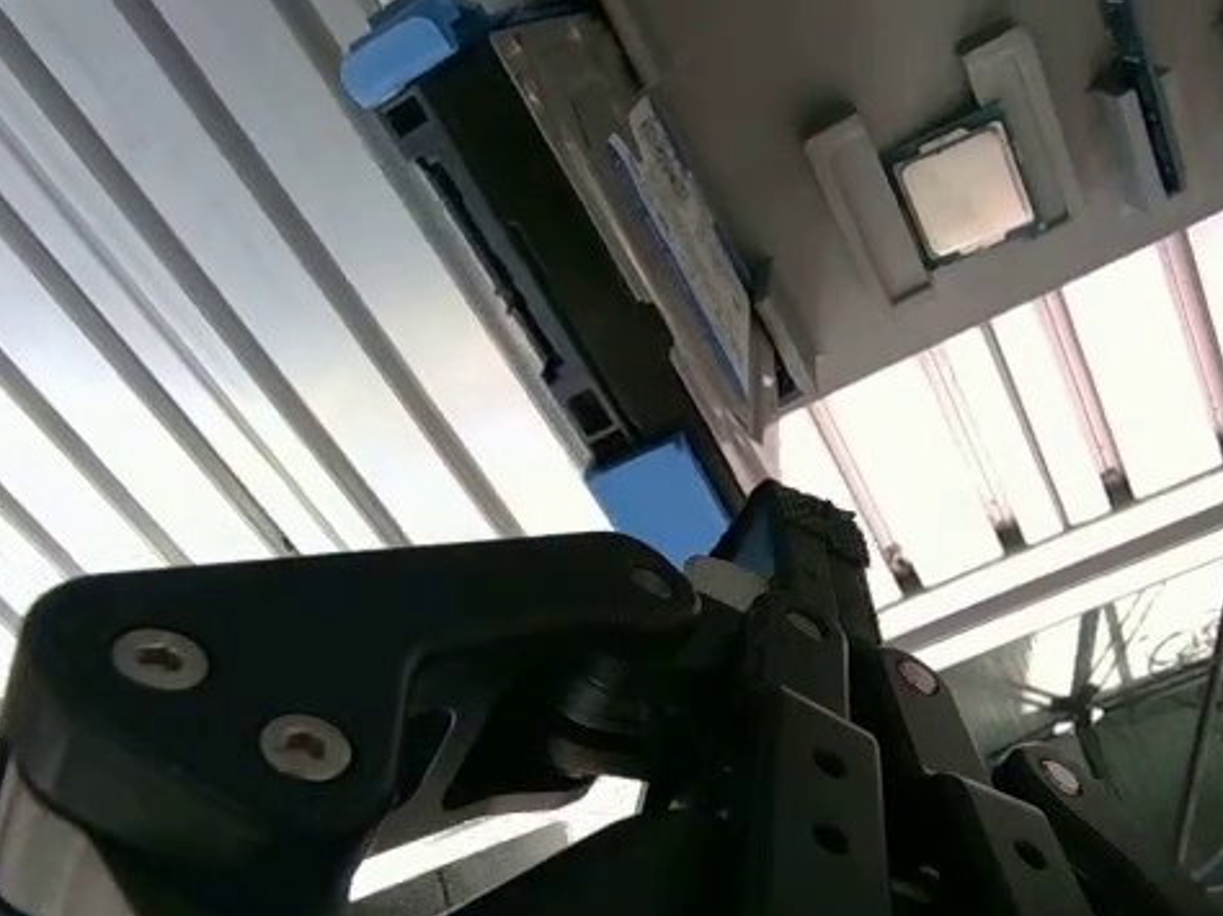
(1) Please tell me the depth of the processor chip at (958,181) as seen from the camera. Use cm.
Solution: 28.9 centimeters from the camera.
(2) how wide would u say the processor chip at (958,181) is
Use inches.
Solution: That'd be about 1.2 inches.
